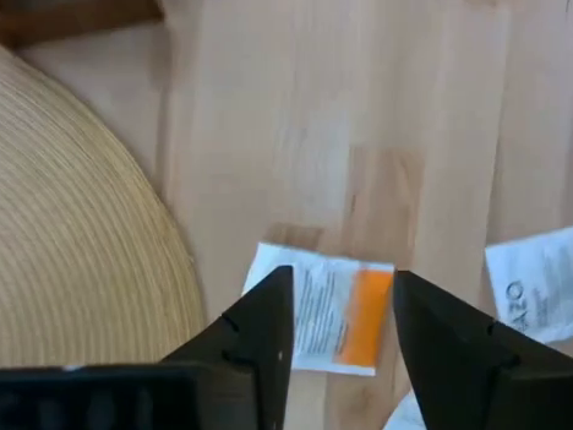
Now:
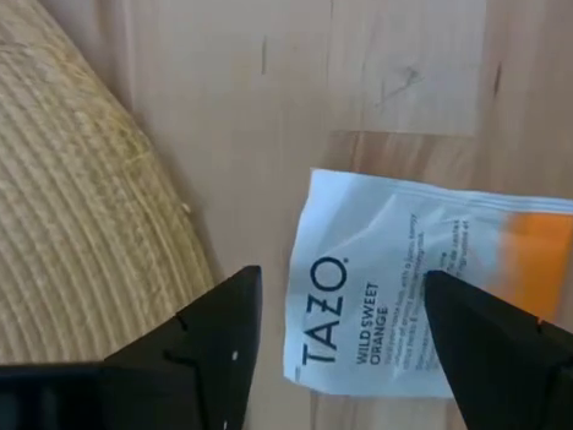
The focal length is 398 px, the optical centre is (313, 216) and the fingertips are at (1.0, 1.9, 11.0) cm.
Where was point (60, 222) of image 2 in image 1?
[120, 261]
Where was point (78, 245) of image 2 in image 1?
[128, 273]
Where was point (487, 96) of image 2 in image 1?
[348, 210]
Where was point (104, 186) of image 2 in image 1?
[148, 244]
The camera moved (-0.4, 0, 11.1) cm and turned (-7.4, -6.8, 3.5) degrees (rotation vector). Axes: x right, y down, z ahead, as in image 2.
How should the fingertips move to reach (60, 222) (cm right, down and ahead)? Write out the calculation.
Match in image 1: (120, 261)
Lens distortion: small
Corrected for the turn = (120, 261) rotated by (7.4, 6.8, -3.5) degrees = (178, 218)
Parallax in x = 178 - 60 = 118 px
Pixels from centre = 178 - 313 = -135 px
Depth = (focal length × move right - pixels from centre × move ahead) / parallax = (398 × (-0.4) - (-135) × 11.1) / 118 = (-159.2 - (-1498.5)) / 118 = 1339.3 / 118 = 11.3 cm
Right of the camera = (x - centre x) × depth / focal length = (60 - 313) × 11.3 / 398 = -7.2 cm
Down from the camera = (y - centre y) × depth / focal length = (222 - 216) × 11.3 / 398 = 0.2 cm
Offset = (right, down, depth) - fingertips = (-7.2, 0.2, 11.3) - (1.0, 1.9, 11.0) = (-8.2, -1.7, 0.3) cm
Is that point where the fingertips would close? no
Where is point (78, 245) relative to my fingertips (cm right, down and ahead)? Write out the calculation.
Match in image 1: (128, 273)
Lens distortion: small
Corrected for the turn = (128, 273) rotated by (7.4, 6.8, -3.5) degrees = (186, 229)
Parallax in x = 186 - 78 = 108 px
Pixels from centre = 186 - 313 = -127 px
Depth = (focal length × move right - pixels from centre × move ahead) / parallax = (398 × (-0.4) - (-127) × 11.1) / 108 = (-159.2 - (-1409.7)) / 108 = 1250.5 / 108 = 11.6 cm
Right of the camera = (x - centre x) × depth / focal length = (78 - 313) × 11.6 / 398 = -6.8 cm
Down from the camera = (y - centre y) × depth / focal length = (245 - 216) × 11.6 / 398 = 0.8 cm
Offset = (right, down, depth) - fingertips = (-6.8, 0.8, 11.6) - (1.0, 1.9, 11.0) = (-7.8, -1.1, 0.6) cm
Is that point where the fingertips would close? no
